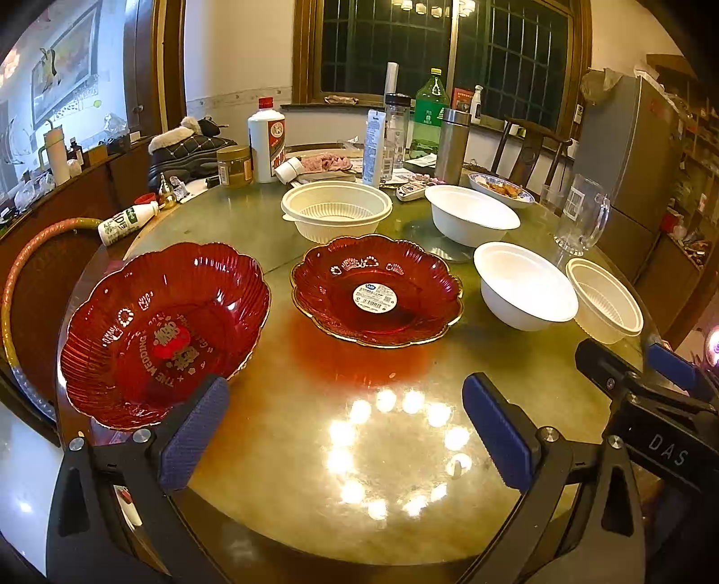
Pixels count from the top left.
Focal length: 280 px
further back: pixel 471,424 or pixel 471,267 - pixel 471,267
foreground pick, pixel 548,254 vs pixel 270,254 - pixel 270,254
range to pixel 465,300 - 32.9 cm
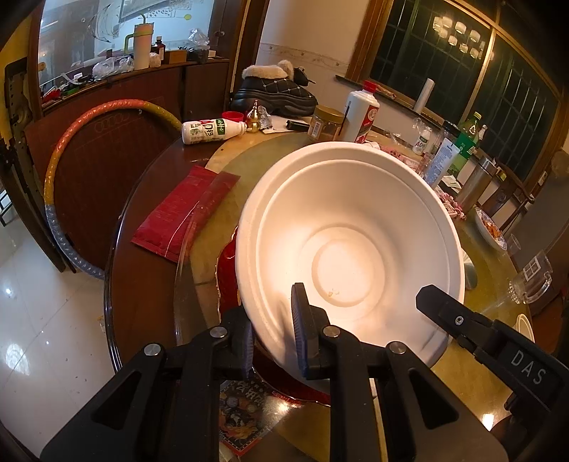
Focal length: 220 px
further back: pixel 318,174 or pixel 443,155 - pixel 443,155
foreground pick, pixel 286,388 vs pixel 112,340 - pixel 286,388
range to pixel 287,344 - 8.7 cm
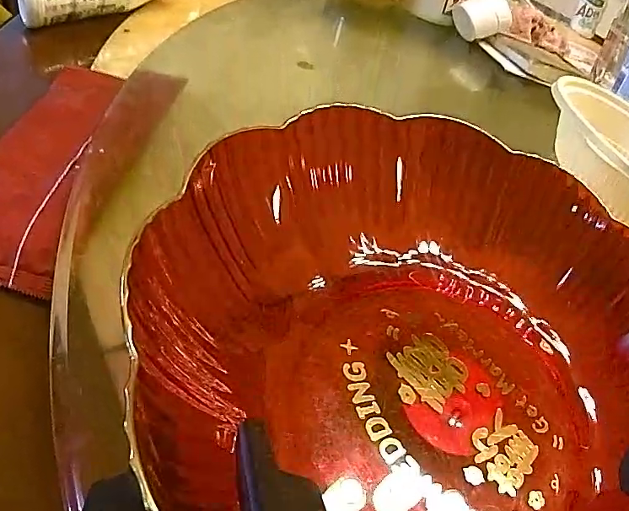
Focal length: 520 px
foreground pick, pixel 194,400 vs pixel 421,181 - pixel 194,400
range to pixel 627,427 - 16.7 cm
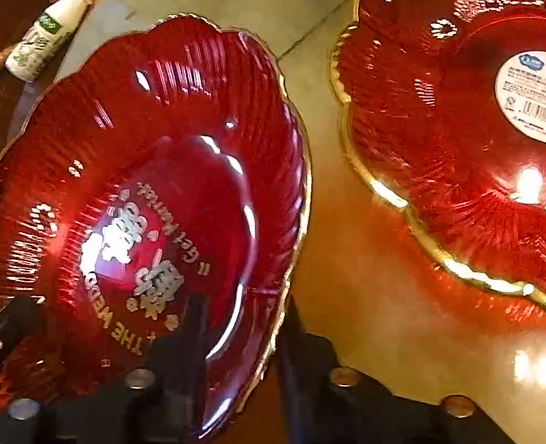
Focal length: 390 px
foreground pick, pixel 348,432 vs pixel 491,371 - pixel 348,432
range to pixel 151,176 - 18.6 cm
